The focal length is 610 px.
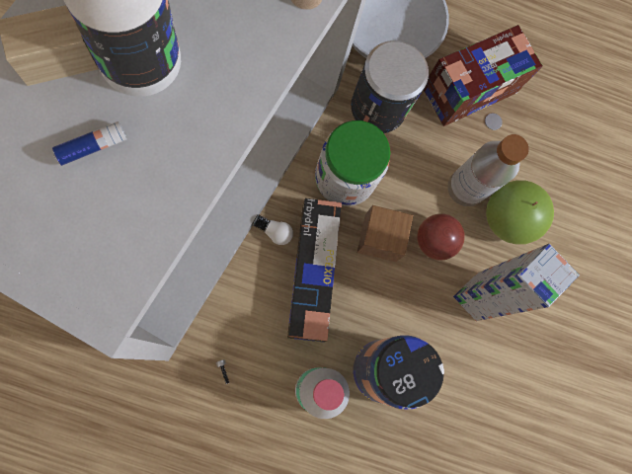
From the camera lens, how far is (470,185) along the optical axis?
721mm

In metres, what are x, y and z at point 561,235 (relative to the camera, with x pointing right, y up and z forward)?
(0.317, 0.002, 0.790)

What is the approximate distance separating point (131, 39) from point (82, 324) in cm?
19.4

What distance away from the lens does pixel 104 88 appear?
1.506ft

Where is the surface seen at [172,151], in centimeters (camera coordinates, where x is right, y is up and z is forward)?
(-10.7, 6.3, 45.5)

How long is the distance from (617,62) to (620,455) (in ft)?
1.713

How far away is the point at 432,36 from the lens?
0.806 metres

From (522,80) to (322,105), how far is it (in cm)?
25.4

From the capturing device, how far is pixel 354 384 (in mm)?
725

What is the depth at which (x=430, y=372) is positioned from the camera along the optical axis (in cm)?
60.4

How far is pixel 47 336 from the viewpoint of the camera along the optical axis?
2.298 feet

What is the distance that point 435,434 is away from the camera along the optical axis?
723 mm

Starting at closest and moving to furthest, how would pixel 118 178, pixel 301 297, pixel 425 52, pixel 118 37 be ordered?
pixel 118 37 → pixel 118 178 → pixel 301 297 → pixel 425 52

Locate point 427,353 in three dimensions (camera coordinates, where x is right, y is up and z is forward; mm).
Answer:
(110, -115, 608)

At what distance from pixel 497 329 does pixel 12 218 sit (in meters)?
0.560

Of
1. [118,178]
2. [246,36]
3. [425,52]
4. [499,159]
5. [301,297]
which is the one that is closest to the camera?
[118,178]

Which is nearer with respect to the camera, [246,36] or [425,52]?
[246,36]

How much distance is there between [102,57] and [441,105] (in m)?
0.483

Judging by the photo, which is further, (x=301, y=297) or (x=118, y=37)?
(x=301, y=297)

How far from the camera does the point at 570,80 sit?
838 millimetres

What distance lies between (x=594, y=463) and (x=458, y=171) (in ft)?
1.273

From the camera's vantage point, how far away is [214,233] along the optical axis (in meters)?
0.727
